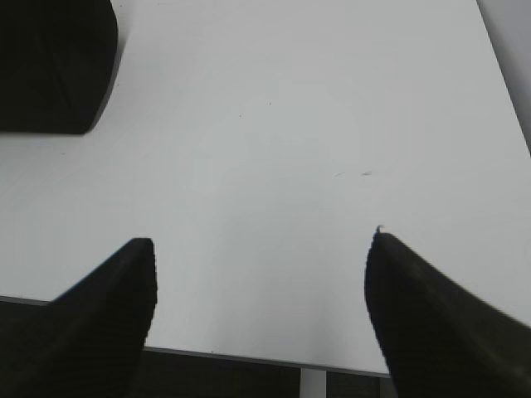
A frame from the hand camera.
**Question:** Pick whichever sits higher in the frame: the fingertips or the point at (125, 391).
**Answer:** The fingertips.

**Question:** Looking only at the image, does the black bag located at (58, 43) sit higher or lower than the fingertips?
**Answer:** Higher.

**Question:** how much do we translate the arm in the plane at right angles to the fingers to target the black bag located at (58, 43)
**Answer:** Left: 16.8 cm, up: 3.8 cm.

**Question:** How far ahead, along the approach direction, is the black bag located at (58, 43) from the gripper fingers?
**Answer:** 27.0 cm.

